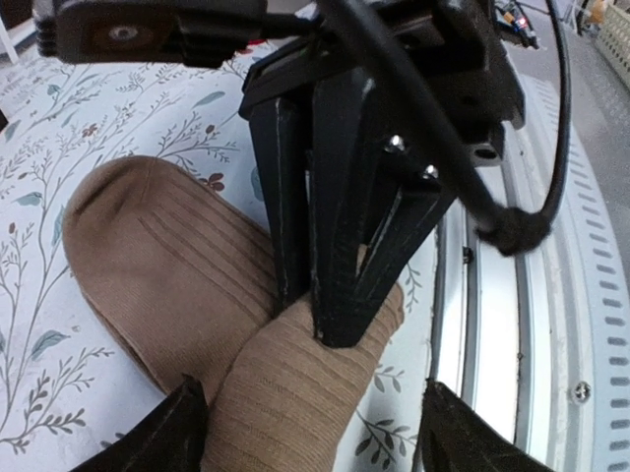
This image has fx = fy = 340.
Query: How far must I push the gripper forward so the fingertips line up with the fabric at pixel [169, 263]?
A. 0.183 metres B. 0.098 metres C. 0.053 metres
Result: C
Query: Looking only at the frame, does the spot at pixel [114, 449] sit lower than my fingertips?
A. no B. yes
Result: B
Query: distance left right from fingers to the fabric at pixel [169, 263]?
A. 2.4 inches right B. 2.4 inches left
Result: B
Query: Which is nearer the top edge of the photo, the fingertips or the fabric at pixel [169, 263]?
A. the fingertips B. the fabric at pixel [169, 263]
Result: B
